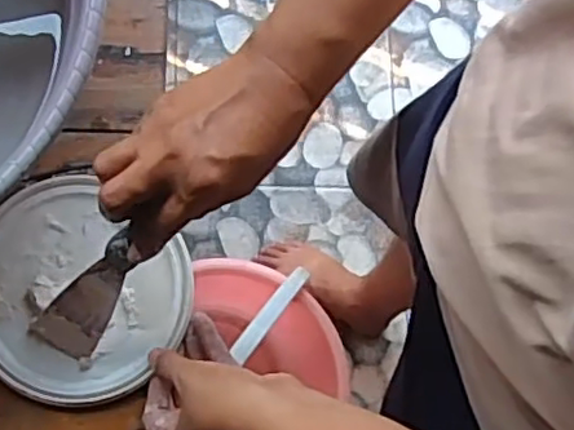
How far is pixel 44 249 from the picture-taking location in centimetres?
59.2

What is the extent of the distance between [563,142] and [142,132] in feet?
0.739

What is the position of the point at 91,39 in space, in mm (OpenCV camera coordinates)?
(-130, -117, 490)

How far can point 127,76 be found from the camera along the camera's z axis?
0.640 m

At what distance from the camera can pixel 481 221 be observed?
0.391 metres

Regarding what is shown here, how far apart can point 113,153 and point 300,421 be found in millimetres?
198

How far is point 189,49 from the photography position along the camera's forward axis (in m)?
1.436

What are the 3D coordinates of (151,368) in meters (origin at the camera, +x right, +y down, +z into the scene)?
(-0.104, 0.118, 0.575)

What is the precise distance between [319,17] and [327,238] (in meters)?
0.968

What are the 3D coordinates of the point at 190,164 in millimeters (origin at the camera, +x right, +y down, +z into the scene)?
(-57, -29, 439)

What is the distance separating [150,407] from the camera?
1.842 ft

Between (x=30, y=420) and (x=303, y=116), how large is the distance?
318 mm

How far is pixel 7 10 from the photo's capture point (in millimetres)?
637

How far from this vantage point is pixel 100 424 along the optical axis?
1.871 feet

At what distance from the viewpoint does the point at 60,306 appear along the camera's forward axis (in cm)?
55.5

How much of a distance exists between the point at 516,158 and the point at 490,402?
237 millimetres

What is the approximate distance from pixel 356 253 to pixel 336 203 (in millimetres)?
97

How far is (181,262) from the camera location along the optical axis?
600 millimetres
